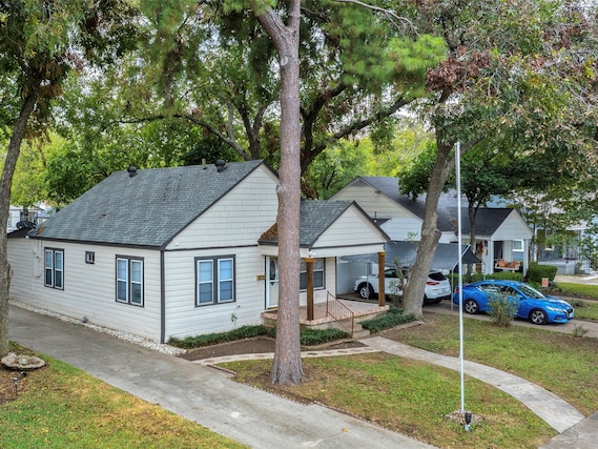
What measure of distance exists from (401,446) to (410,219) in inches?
828

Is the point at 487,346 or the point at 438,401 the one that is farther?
the point at 487,346

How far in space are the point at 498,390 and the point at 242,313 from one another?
26.0 ft

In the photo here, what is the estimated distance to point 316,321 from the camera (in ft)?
51.8

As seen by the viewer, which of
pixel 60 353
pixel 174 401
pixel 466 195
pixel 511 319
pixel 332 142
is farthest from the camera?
pixel 466 195

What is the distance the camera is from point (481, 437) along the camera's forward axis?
28.3 ft

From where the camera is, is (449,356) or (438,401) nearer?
(438,401)

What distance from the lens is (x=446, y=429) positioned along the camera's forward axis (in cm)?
889

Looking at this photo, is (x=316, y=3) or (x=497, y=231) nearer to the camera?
(x=316, y=3)

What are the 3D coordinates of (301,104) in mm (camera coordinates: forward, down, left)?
(21509, -4907, -82)

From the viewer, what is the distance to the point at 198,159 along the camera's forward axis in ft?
86.8

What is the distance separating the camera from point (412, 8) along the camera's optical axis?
51.3 feet

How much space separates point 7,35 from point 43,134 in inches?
158

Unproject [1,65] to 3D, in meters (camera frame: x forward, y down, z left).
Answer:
(12.88, -3.95, 7.40)

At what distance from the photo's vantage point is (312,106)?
21787 mm

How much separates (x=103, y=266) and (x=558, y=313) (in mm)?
15238

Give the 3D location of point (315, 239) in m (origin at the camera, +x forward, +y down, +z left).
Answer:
(15.63, 0.44, -0.50)

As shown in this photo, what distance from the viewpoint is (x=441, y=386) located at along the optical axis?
1104cm

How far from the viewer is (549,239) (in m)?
25.0

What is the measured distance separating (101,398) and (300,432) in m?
3.95

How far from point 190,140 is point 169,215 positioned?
12255 mm

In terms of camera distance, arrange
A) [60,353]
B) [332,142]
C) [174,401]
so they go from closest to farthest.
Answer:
[174,401] < [60,353] < [332,142]

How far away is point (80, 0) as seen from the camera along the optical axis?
10486 millimetres
